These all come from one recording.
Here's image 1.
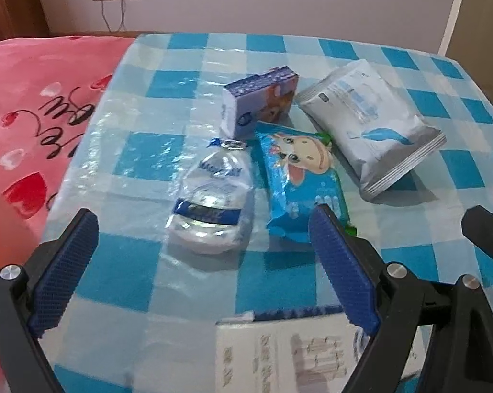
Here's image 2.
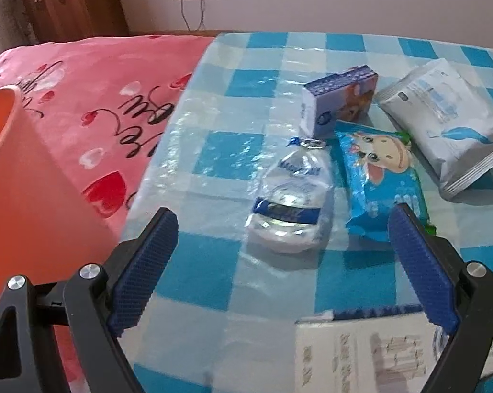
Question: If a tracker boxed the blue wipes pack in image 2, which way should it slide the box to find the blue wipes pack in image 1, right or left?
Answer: Left

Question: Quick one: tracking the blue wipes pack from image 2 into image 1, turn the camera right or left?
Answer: Left

